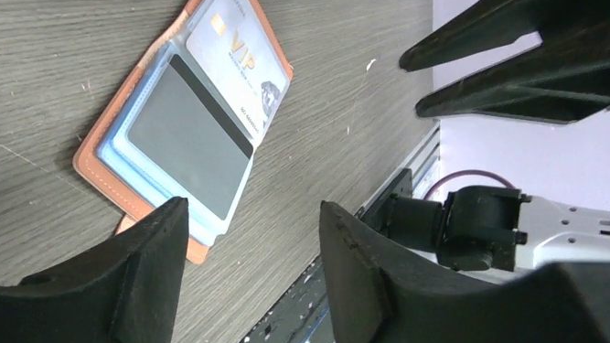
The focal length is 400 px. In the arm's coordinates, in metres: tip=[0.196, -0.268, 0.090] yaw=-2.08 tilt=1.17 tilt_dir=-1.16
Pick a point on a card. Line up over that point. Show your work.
Card: pixel (230, 48)
Spot straight below the gripper: (138, 191)
Gap right in the image ≈ 0.062 m
Gap up in the image ≈ 0.078 m
Image right, in the arm's axes = (cos(yaw), sin(yaw)) = (cos(-2.08), sin(-2.08)) = (-0.487, -0.873)
Image up, in the arm's axes = (-sin(yaw), cos(yaw)) = (0.873, -0.487)
Move = gap right × image right + gap up × image up = 0.062 × (-0.487, -0.873) + 0.078 × (0.873, -0.487) = (0.038, -0.092) m
New position = tip + move = (0.196, -0.268) + (0.038, -0.092) = (0.234, -0.360) m
Length of the move = √(0.038² + (-0.092)²) = 0.100 m
Lined up before the move (within 0.02 m)? 0.100 ≥ 0.02, so no
